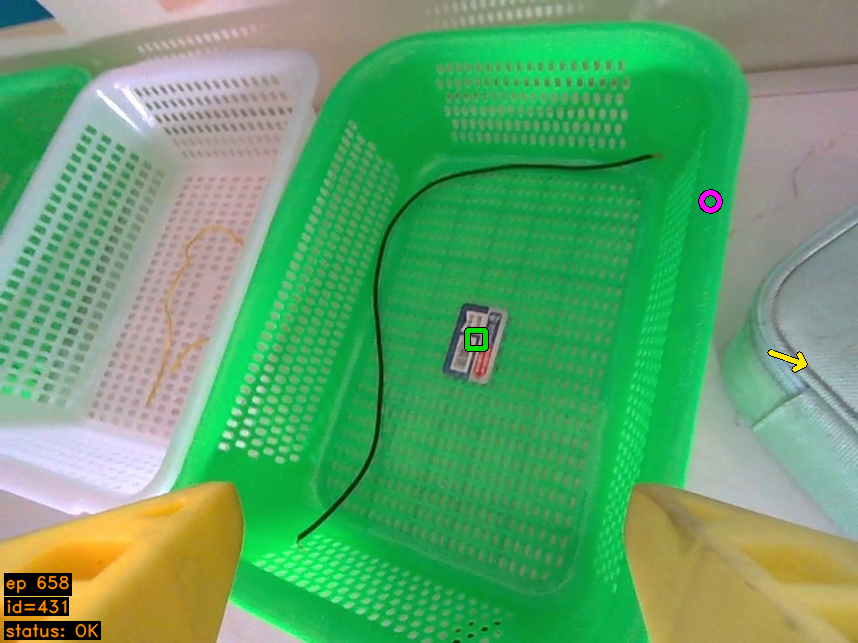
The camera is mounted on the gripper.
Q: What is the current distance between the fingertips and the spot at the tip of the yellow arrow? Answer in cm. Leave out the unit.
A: 21.2
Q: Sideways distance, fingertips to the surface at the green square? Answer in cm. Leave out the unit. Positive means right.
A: +3.1
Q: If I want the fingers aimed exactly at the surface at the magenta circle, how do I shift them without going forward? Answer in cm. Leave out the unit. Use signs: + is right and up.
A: (+13.8, +0.9)
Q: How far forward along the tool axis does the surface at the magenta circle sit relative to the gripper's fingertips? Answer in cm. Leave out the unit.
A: 19.2
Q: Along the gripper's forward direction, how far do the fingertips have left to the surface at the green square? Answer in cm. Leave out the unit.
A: 25.8
